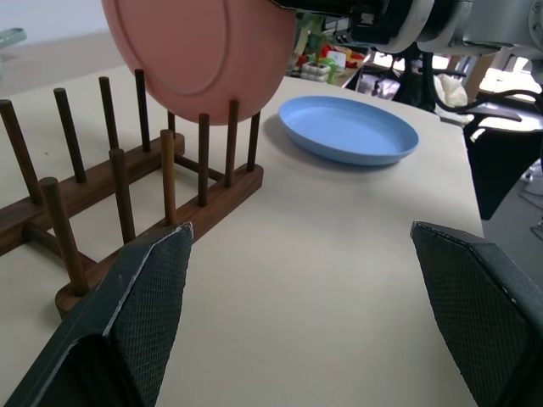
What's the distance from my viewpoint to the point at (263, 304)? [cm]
22.5 cm
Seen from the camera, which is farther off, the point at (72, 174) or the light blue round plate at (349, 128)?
The light blue round plate at (349, 128)
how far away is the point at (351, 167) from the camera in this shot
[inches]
16.1 in
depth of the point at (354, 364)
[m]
0.199 m
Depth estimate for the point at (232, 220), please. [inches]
11.6 in
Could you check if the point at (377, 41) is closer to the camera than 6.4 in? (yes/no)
No
